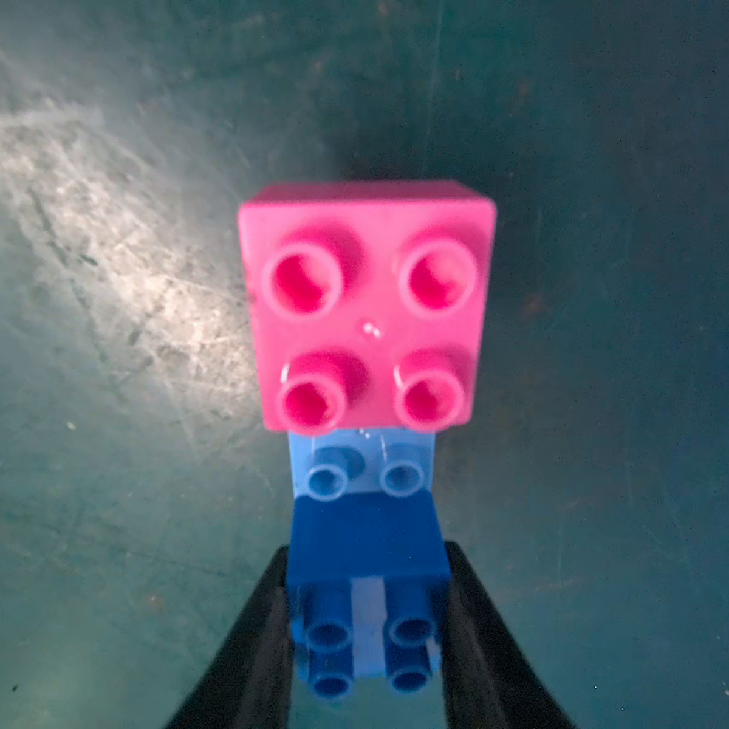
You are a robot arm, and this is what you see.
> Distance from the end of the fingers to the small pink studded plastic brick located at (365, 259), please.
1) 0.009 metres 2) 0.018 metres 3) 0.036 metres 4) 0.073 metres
4
